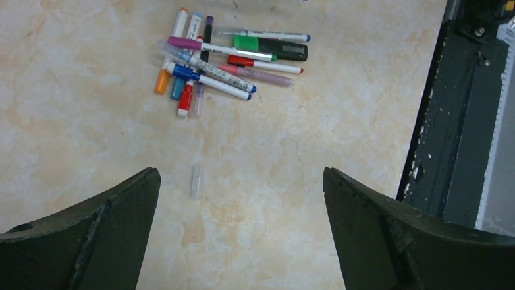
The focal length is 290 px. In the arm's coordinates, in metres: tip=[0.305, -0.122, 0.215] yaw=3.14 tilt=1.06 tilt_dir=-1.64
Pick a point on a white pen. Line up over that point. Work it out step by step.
White pen: at (180, 42)
Spot straight below the gripper: (219, 185)
Offset right in the picture ≈ -0.053 m
Offset up in the picture ≈ 0.174 m
Picture right, in the arm's axes = (cos(yaw), sin(yaw)) = (cos(3.14), sin(3.14)) = (-1.000, 0.002)
Picture up, in the arm's axes = (-sin(yaw), cos(yaw)) = (-0.002, -1.000)
Move = offset right × picture right + offset up × picture up = -0.053 × (-1.000, 0.002) + 0.174 × (-0.002, -1.000) = (0.053, -0.174) m
Target = tip + move = (0.305, -0.122) + (0.053, -0.174) = (0.358, -0.296) m
Distance to move = √(0.053² + (-0.174)²) = 0.182 m
Lined up to begin with (within 0.02 m)? 0.182 ≥ 0.02, so no
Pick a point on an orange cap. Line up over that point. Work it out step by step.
Orange cap: at (162, 76)
Spot straight below the gripper: (219, 185)
Offset right in the picture ≈ -0.074 m
Offset up in the picture ≈ 0.133 m
Picture right, in the arm's axes = (cos(yaw), sin(yaw)) = (cos(3.14), sin(3.14)) = (-1.000, 0.002)
Picture up, in the arm's axes = (-sin(yaw), cos(yaw)) = (-0.002, -1.000)
Move = offset right × picture right + offset up × picture up = -0.074 × (-1.000, 0.002) + 0.133 × (-0.002, -1.000) = (0.074, -0.133) m
Target = tip + move = (0.305, -0.122) + (0.074, -0.133) = (0.379, -0.255) m
Distance to move = √(0.074² + (-0.133)²) = 0.152 m
Lined up to begin with (within 0.02 m)? 0.152 ≥ 0.02, so no
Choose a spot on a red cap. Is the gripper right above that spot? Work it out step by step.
Red cap: at (238, 60)
Spot straight below the gripper: (219, 185)
Offset right in the picture ≈ 0.022 m
Offset up in the picture ≈ 0.161 m
Picture right, in the arm's axes = (cos(yaw), sin(yaw)) = (cos(3.14), sin(3.14)) = (-1.000, 0.002)
Picture up, in the arm's axes = (-sin(yaw), cos(yaw)) = (-0.002, -1.000)
Move = offset right × picture right + offset up × picture up = 0.022 × (-1.000, 0.002) + 0.161 × (-0.002, -1.000) = (-0.022, -0.161) m
Target = tip + move = (0.305, -0.122) + (-0.022, -0.161) = (0.283, -0.283) m
Distance to move = √((-0.022)² + (-0.161)²) = 0.162 m
Lined up (within 0.02 m)? 0.162 ≥ 0.02, so no
